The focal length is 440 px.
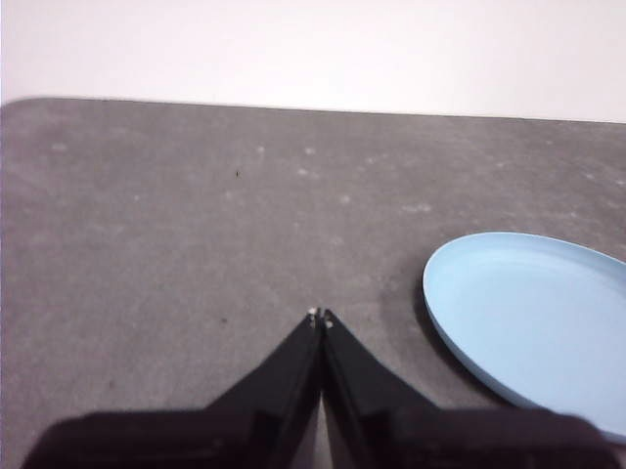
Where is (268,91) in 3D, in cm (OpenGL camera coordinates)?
(-8.7, 24.2, -74.6)

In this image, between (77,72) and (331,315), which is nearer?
(331,315)

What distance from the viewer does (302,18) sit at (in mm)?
695

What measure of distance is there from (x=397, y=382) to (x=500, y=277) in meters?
0.314

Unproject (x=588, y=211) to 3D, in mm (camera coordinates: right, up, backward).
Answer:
(306, 27, -511)

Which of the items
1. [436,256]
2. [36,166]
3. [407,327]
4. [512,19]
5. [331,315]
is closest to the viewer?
[331,315]

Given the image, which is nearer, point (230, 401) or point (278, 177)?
point (230, 401)

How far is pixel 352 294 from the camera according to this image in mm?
342

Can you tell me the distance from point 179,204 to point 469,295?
11.10 inches

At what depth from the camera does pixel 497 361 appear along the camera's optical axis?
0.292 metres

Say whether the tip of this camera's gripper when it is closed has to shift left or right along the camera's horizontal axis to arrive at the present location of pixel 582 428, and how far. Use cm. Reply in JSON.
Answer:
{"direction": "right", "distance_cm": 3.1}

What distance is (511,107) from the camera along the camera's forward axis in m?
0.817

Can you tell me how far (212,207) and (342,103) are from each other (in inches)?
16.37

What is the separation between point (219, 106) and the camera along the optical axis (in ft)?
2.384

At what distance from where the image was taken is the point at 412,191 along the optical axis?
0.518 meters

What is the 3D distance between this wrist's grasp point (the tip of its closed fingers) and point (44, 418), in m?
0.191

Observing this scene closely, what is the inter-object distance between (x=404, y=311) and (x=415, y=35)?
560 millimetres

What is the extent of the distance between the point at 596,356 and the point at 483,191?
0.266 m

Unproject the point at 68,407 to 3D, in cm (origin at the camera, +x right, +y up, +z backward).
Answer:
(-13.4, -9.2, -23.8)

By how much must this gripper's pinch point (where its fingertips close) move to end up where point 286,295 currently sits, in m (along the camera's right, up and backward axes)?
(-0.027, -0.016, -0.210)

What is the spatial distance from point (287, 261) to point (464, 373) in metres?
0.163

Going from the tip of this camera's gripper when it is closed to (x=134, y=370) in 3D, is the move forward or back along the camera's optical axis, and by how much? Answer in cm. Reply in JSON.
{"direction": "forward", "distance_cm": 13.9}

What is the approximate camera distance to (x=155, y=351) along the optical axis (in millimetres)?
276

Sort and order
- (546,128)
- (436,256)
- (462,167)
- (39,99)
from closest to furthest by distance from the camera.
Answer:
1. (436,256)
2. (462,167)
3. (39,99)
4. (546,128)

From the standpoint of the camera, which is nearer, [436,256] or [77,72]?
[436,256]

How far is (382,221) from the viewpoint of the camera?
44.8 centimetres

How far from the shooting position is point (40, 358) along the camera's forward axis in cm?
26.4
